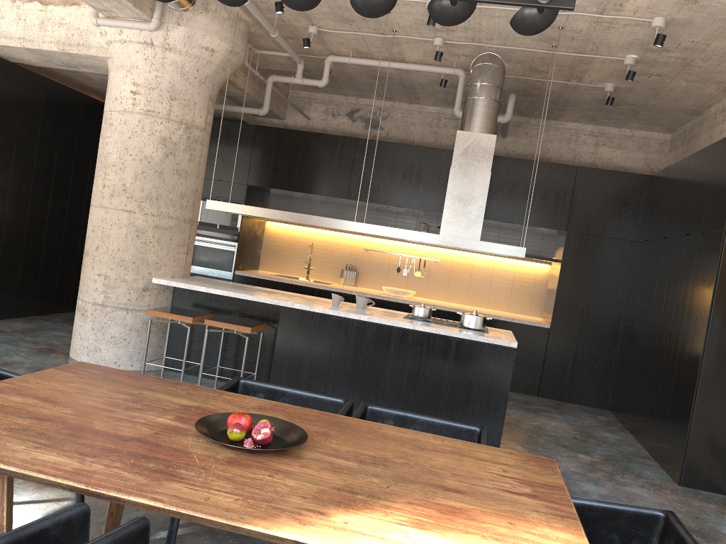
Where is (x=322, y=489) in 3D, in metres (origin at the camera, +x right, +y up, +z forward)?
(-0.13, -0.72, 2.08)

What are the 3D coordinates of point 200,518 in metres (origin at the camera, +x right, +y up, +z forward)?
(-0.46, -0.69, 1.77)

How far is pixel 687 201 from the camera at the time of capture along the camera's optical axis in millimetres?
6277

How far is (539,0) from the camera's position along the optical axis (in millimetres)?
2182

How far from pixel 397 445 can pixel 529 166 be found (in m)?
6.18

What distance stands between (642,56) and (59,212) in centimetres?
723

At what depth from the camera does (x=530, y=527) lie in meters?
2.04

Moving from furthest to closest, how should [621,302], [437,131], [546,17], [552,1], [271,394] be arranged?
[437,131] → [621,302] → [271,394] → [546,17] → [552,1]

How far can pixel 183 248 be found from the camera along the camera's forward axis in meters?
6.48

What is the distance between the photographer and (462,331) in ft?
18.7

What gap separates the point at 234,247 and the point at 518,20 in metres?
6.95

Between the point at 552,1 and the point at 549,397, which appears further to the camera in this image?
the point at 549,397

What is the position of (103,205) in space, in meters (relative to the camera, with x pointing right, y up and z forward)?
(-2.54, 0.66, 6.17)

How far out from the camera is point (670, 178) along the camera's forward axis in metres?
7.01

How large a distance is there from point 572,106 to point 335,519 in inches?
295

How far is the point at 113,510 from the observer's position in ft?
9.44

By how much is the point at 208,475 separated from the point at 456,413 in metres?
3.85

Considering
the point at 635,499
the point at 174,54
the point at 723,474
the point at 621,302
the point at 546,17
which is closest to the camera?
the point at 546,17

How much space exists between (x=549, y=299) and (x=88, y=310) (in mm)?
5804

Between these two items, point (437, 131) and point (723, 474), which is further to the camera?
point (437, 131)

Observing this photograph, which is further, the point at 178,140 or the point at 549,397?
the point at 549,397

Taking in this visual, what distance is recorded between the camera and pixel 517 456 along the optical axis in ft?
9.18

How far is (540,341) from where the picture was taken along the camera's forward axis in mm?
8135
